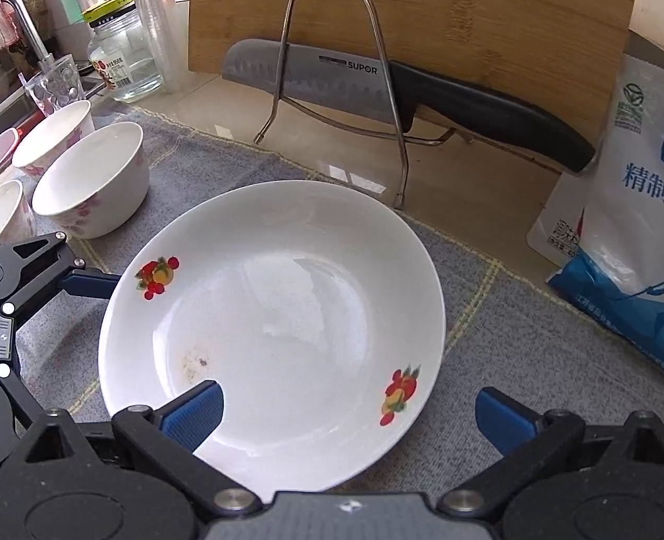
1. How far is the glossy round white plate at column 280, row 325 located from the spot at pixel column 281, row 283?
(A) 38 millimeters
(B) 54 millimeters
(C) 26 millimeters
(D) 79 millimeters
(C)
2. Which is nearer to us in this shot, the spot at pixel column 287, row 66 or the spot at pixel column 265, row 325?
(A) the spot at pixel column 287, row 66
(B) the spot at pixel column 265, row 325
(B)
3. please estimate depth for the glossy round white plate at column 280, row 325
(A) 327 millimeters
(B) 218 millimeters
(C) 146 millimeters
(B)
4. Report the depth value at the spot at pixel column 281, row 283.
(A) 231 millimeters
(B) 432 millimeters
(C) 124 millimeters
(A)
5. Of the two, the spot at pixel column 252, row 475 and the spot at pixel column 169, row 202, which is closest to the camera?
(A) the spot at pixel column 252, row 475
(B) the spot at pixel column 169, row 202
(A)
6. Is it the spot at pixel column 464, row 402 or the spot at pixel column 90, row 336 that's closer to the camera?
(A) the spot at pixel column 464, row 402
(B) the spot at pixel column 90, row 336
(A)
